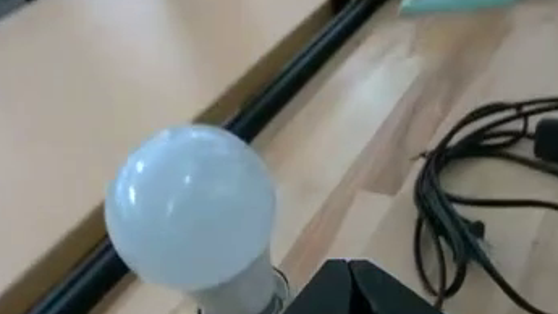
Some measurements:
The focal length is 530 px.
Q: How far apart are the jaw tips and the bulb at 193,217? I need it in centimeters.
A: 7.9
